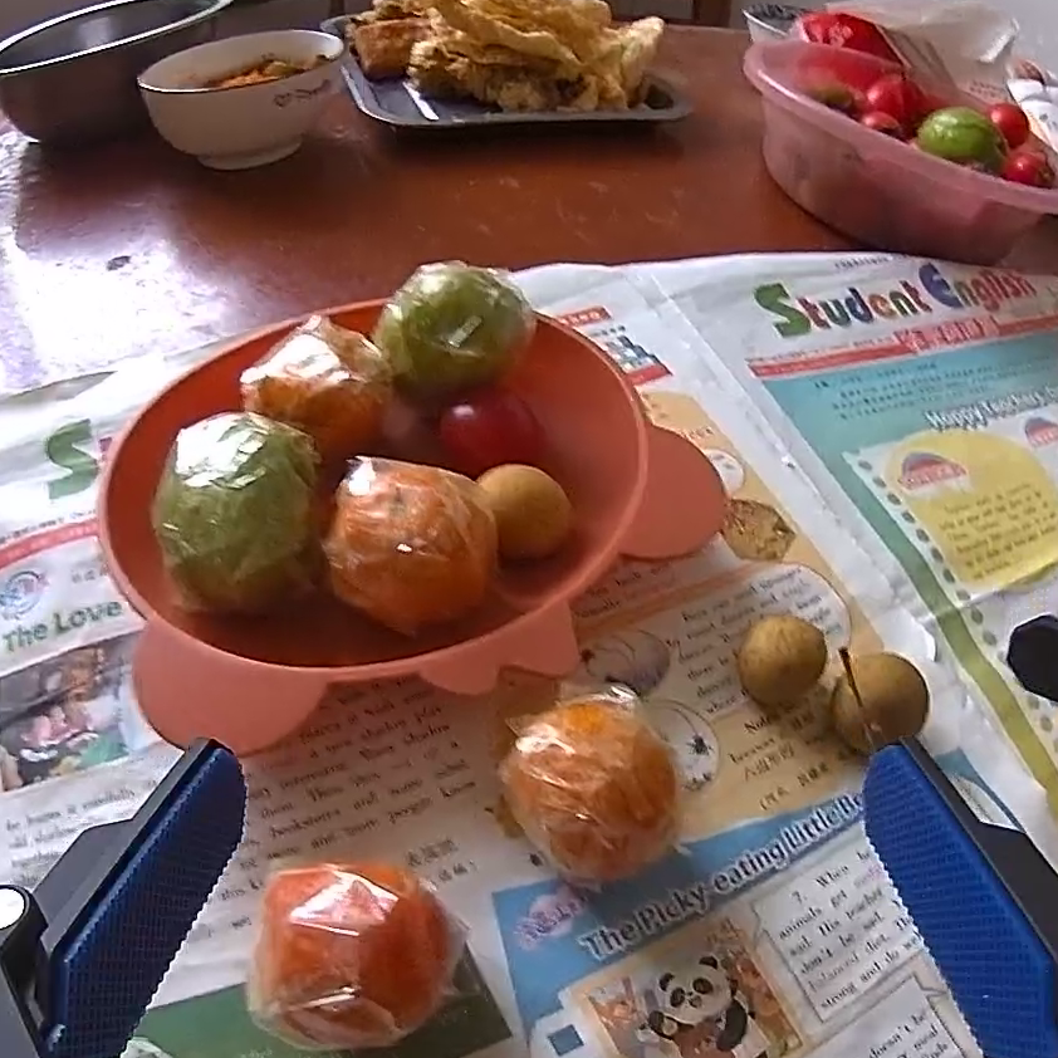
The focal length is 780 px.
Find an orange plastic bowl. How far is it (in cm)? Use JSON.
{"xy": [239, 681], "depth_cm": 15.8}
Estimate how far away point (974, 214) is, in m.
0.320
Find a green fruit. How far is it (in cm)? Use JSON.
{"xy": [959, 131], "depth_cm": 31.9}
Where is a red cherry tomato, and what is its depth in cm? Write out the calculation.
Position in the image: (484, 431)
Endpoints: (440, 443), (536, 419)
Size in pixels = √((536 − 440)² + (443 − 419)²) = 99 px
Actual size ≈ 2.8 cm
Depth = focal length × actual size ÷ size in pixels = 780 × 2.8 ÷ 99 = 22.1 cm
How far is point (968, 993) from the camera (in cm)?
7.3
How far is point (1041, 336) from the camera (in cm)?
33.3
